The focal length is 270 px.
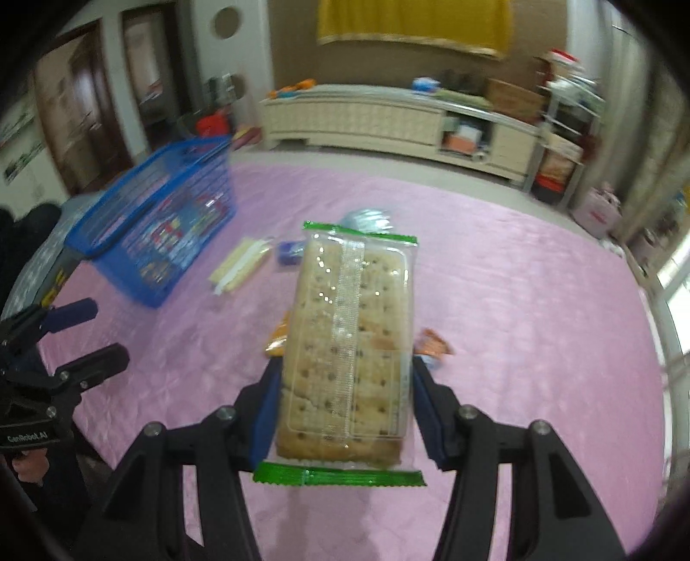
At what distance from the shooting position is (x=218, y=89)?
4.592 feet

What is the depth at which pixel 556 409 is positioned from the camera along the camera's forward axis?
7.49 inches

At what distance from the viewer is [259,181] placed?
450mm

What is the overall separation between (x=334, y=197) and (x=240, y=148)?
1.696 m

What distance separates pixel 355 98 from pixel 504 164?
92.9cm

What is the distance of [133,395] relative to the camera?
204 mm

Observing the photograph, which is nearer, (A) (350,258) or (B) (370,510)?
(A) (350,258)

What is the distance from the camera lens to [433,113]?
1119 mm

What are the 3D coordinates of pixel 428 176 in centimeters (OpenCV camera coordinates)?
(44.2, -62.9, 126.9)

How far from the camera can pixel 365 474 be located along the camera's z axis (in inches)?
3.18

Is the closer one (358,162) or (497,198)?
(497,198)

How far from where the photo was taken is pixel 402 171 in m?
1.287

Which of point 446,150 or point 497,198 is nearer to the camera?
point 497,198

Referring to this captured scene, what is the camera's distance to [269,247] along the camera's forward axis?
320 mm

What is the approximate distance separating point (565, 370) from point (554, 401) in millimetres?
43

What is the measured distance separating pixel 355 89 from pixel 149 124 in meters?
3.613

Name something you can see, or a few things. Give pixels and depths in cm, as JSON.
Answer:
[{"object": "cracker pack", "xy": [345, 345], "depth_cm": 10.3}]

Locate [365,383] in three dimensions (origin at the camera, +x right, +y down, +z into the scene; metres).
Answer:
(0.007, 0.035, 0.098)
